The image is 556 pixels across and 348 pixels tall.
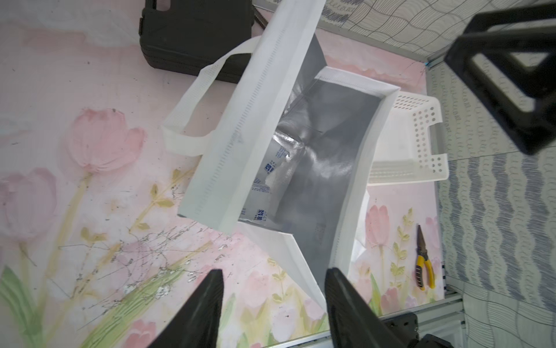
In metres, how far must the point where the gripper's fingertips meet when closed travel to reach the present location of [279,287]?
0.370

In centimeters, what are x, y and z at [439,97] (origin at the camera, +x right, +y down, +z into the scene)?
(58.8, -24.2, 69.3)

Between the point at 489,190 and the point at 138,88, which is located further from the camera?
the point at 489,190

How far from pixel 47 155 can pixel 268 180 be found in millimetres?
365

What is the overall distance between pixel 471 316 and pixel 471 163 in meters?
0.433

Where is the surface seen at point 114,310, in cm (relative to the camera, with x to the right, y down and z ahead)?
(-26.2, 21.6, 32.0)

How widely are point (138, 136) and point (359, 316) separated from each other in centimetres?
41.3

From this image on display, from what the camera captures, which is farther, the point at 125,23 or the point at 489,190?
the point at 489,190

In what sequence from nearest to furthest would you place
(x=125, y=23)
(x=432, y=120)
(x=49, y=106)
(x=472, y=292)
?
(x=49, y=106)
(x=125, y=23)
(x=432, y=120)
(x=472, y=292)

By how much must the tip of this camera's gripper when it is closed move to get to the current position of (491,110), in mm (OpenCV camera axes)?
(147, -87, 36)

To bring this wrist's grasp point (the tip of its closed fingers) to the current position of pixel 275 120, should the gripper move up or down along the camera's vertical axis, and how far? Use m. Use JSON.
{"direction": "up", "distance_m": 0.084}

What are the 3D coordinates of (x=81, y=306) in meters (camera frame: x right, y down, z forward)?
(-0.303, 0.203, 0.306)

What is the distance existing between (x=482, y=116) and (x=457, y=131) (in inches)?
2.73

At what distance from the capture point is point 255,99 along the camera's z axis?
0.146m

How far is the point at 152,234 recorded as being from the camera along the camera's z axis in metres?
0.348

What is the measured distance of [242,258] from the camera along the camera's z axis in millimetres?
396

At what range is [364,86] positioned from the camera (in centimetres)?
22.1

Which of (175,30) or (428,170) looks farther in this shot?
(428,170)

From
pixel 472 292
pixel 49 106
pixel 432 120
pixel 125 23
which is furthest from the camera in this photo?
pixel 472 292

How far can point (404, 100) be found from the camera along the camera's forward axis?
0.531m

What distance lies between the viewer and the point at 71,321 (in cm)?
30.0

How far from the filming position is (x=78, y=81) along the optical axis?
0.333m

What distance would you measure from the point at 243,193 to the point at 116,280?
0.350 meters

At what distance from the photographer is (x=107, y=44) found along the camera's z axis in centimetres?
35.3

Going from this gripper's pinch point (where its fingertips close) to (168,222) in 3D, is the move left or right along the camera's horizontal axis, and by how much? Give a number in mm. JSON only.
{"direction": "left", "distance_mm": 194}

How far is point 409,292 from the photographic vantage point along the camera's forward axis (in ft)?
1.768

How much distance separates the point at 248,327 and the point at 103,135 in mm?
429
